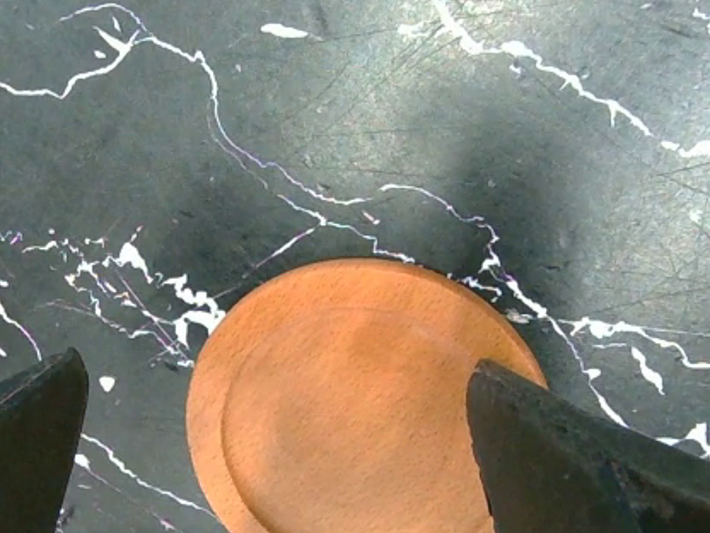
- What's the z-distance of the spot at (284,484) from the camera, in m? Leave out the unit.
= 0.168
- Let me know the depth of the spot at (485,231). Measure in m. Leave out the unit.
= 0.154
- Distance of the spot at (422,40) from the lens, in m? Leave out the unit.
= 0.148
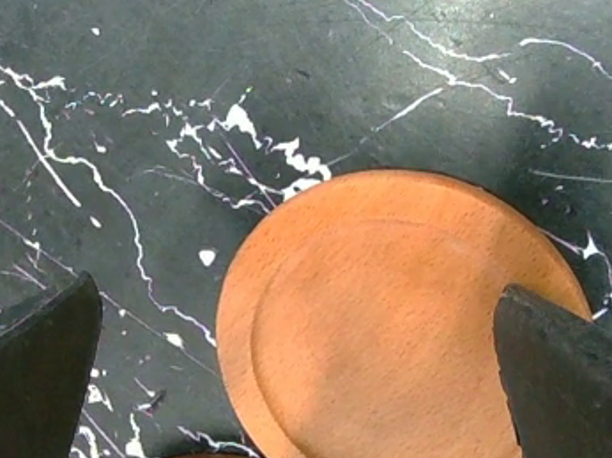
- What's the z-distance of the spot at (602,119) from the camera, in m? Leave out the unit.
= 0.142
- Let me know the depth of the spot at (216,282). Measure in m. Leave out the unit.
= 0.180
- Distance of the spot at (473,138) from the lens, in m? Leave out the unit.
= 0.151
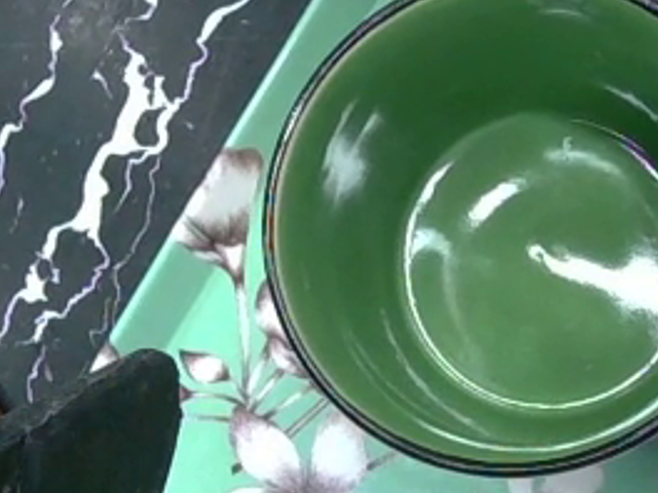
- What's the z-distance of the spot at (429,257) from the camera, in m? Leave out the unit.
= 0.289
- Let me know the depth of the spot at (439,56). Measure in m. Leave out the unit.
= 0.215
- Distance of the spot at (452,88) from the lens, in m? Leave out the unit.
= 0.240
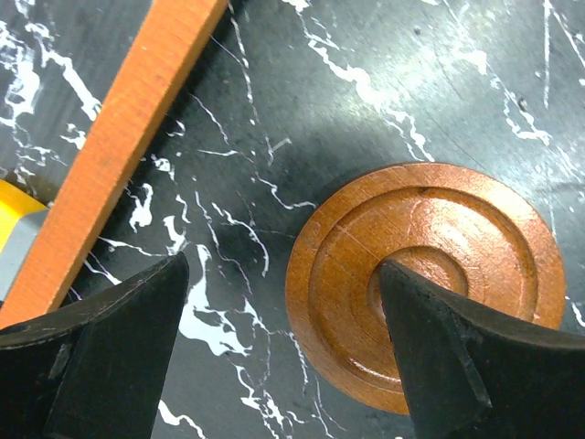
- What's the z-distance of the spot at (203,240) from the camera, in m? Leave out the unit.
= 0.166
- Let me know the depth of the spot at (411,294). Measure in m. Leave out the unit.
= 0.111
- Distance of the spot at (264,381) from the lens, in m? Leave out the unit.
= 0.177
